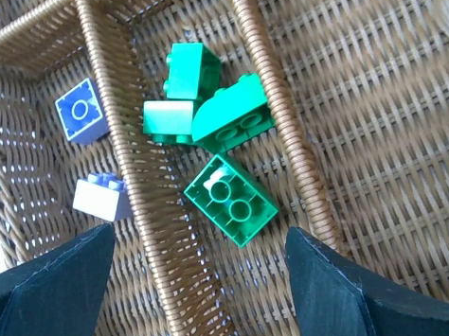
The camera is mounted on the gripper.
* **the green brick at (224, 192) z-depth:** 8.6 inches.
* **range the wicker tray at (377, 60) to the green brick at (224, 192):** 4.5 inches.
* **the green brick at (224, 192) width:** 1.9 inches.
